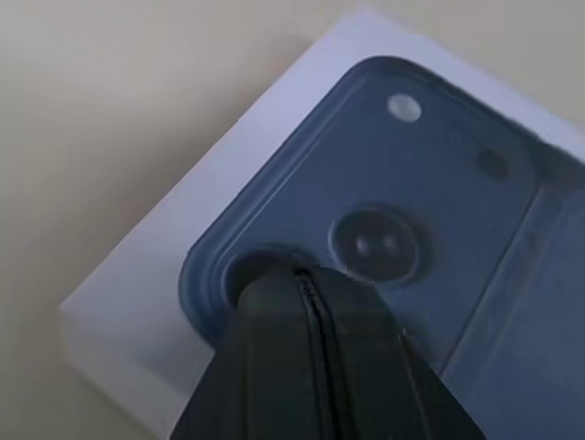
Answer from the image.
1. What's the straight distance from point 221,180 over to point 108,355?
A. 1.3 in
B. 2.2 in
A. 1.3 in
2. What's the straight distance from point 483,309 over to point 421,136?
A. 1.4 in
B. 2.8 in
A. 1.4 in
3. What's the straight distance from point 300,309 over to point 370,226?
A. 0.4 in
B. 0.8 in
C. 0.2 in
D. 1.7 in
D. 1.7 in
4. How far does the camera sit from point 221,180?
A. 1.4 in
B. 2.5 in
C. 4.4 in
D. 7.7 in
C. 4.4 in
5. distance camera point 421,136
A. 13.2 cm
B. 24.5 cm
A. 13.2 cm
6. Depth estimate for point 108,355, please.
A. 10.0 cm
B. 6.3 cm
A. 10.0 cm
